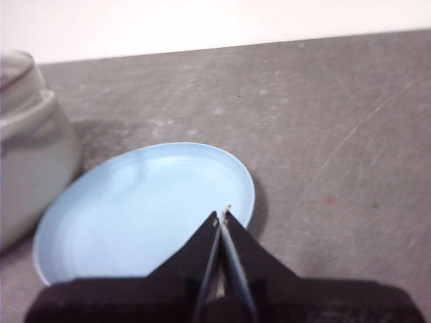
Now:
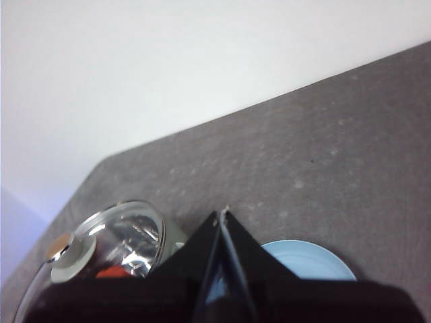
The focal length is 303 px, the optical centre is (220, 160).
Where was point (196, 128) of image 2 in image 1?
[127, 58]
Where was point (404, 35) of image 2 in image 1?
[355, 19]
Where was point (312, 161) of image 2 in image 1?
[239, 96]
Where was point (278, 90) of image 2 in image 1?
[225, 42]
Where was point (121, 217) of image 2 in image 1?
out of view
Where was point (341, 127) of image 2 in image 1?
[276, 76]
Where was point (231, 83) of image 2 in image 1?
[179, 17]
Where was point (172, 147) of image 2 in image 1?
[92, 68]
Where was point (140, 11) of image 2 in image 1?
out of view
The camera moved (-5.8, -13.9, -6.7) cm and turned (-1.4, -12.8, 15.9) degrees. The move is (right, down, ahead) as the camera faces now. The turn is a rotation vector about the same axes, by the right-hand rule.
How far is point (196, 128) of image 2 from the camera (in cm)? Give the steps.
In image 1: (127, 58)
Lens distortion: small
Without the rotation = (127, 58) rotated by (1.4, 12.8, -15.9) degrees = (172, 74)
Parallax in y = 74 - 128 = -54 px
Pixels from centre = 74 - 160 = -86 px
Depth = (focal length * move down - pixels from centre * move ahead) / parallax = (303 * (-13.9) - (-86) * (-6.7)) / (-54) = (-4211.7 - 576.2) / (-54) = -4787.9 / (-54) = 88.7 cm
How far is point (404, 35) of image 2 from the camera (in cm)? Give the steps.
In image 1: (355, 19)
Lens distortion: small
Without the rotation = (355, 19) rotated by (1.4, 12.8, -15.9) degrees = (394, -54)
Parallax in y = -54 - 35 = -89 px
Pixels from centre = -54 - 160 = -214 px
Depth = (focal length * move down - pixels from centre * move ahead) / parallax = (303 * (-13.9) - (-214) * (-6.7)) / (-89) = (-4211.7 - 1433.8) / (-89) = -5645.5 / (-89) = 63.4 cm
